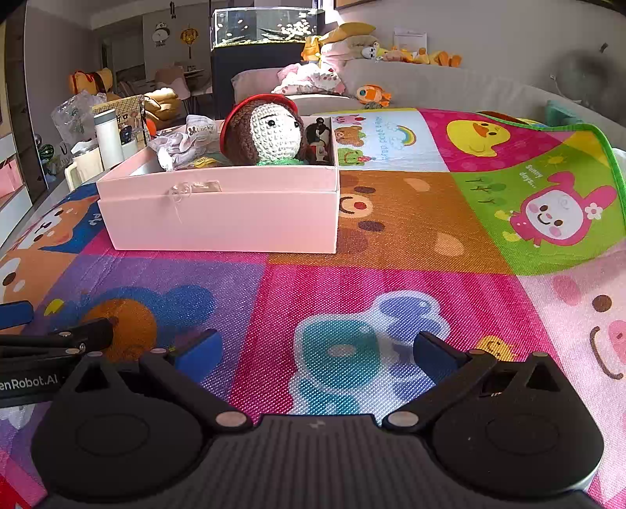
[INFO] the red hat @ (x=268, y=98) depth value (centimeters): 22
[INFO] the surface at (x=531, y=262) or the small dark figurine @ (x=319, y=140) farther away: small dark figurine @ (x=319, y=140)
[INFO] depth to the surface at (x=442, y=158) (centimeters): 36
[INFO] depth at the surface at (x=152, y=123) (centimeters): 96
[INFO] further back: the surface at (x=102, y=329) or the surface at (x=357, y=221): surface at (x=357, y=221)
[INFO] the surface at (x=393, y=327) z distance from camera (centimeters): 16
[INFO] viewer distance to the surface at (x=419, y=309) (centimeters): 17
